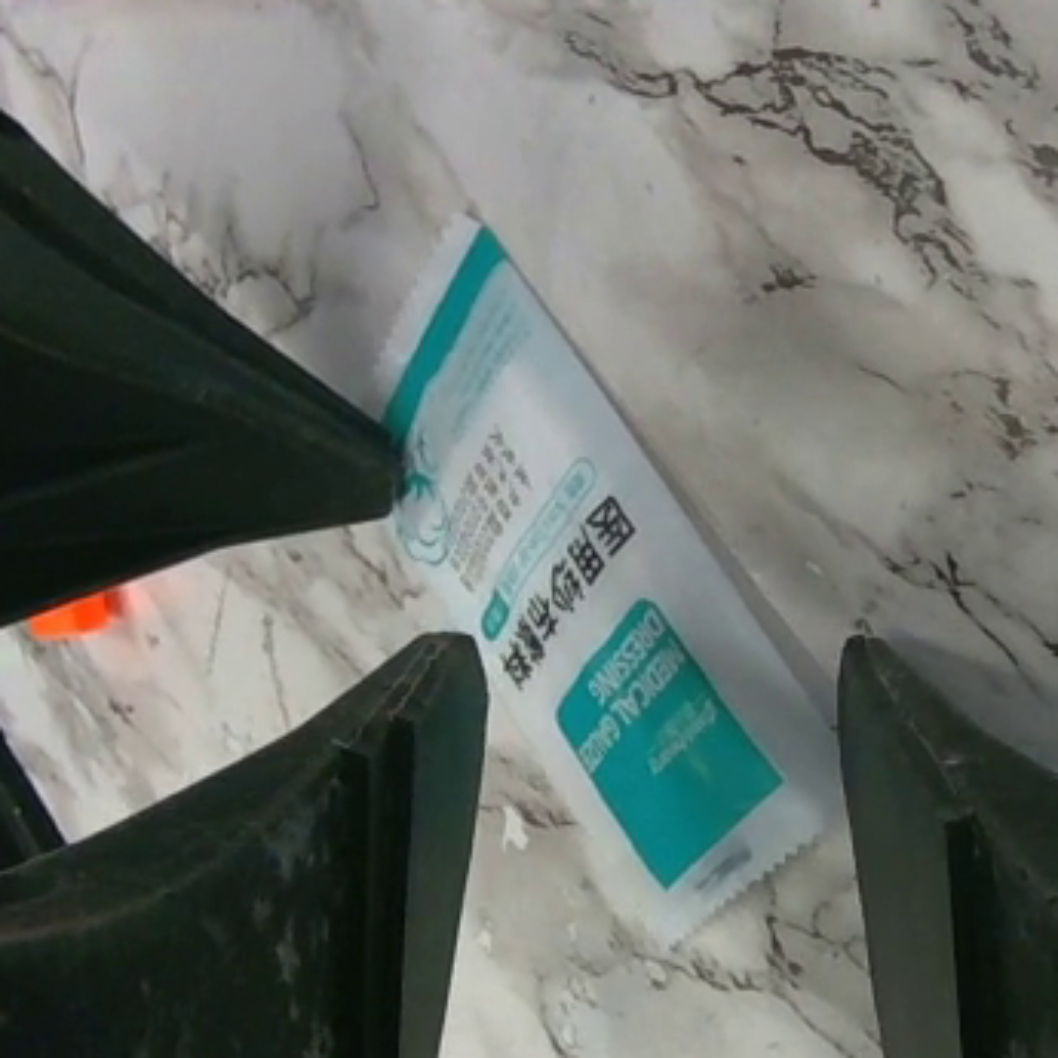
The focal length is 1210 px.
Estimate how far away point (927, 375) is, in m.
0.139
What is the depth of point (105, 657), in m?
0.308
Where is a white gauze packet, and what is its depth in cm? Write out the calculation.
Pixel: (676, 731)
Edges: (395, 329), (763, 876)
Size in pixels = sqrt((763 - 395)^2 + (876 - 329)^2) = 659 px
Physical size: about 10.6 cm
Depth = focal length * physical size / size in pixels = 1210 * 10.6 / 659 = 19.5 cm
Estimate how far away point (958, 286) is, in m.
0.134
